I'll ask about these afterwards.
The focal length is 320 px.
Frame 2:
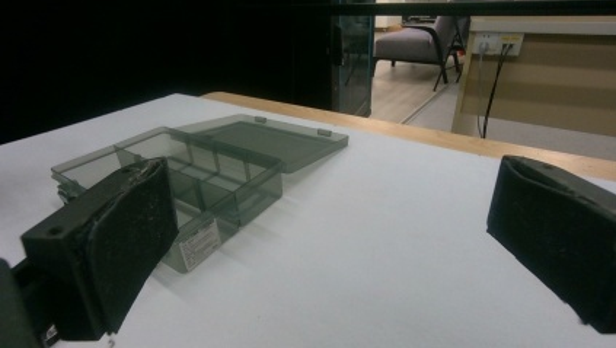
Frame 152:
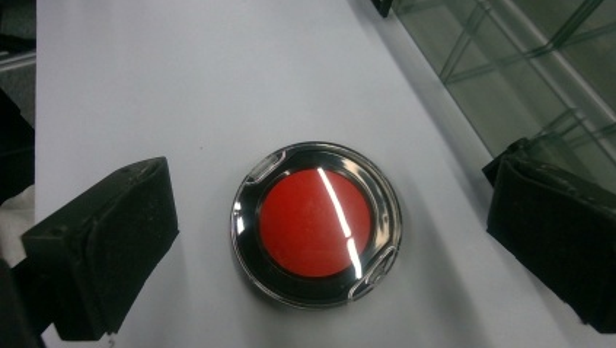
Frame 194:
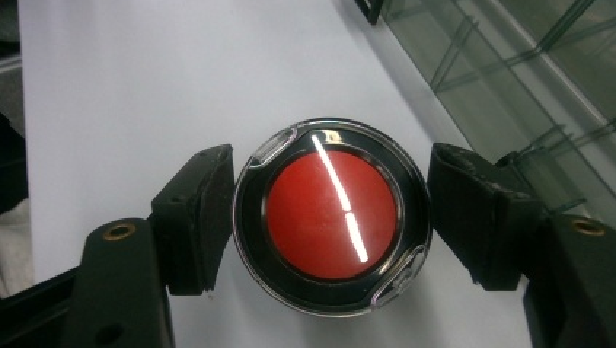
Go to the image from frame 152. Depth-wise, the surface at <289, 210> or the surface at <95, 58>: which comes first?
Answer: the surface at <289, 210>
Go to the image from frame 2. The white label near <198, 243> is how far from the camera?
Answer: 24.2 centimetres
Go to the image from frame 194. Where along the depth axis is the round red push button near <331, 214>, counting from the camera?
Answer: 8.7 centimetres
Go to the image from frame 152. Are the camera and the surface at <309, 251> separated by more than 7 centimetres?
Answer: yes
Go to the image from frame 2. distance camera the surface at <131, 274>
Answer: 6.7 centimetres
